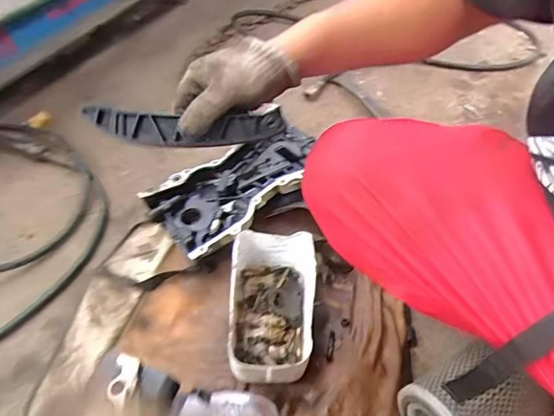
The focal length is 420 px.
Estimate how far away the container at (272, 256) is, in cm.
64.1
